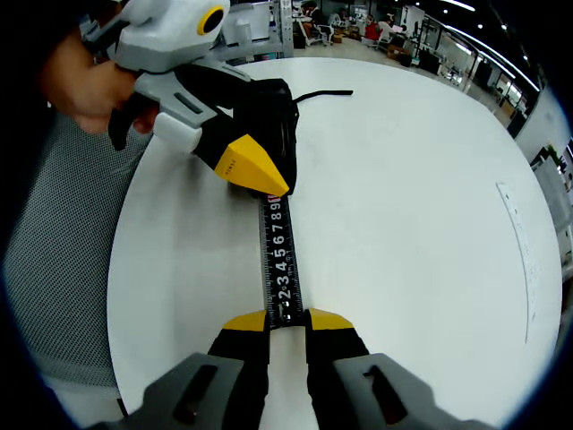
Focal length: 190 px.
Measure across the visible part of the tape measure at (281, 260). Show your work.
Real size ≈ 2.2 cm
Opposite edges: (263, 263), (296, 258)
Apparent size = √((296 - 263)² + (263 - 258)²) = 33 px
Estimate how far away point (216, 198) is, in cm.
16.6
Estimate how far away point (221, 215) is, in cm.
15.8
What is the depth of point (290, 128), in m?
0.121
